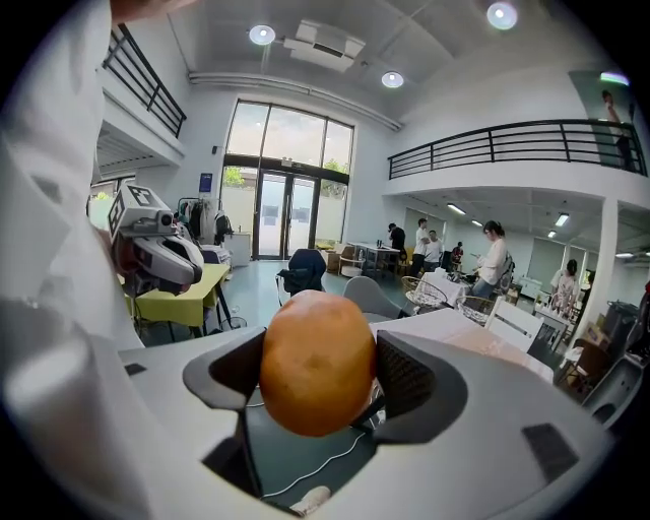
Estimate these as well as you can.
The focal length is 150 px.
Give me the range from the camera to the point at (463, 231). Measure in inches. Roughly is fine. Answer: 205
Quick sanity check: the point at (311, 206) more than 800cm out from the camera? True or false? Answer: false
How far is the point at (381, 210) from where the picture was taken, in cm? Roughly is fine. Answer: 473
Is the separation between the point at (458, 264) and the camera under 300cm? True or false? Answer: false
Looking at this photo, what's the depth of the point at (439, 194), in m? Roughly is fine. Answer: 3.79
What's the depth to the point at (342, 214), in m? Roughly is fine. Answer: 4.64
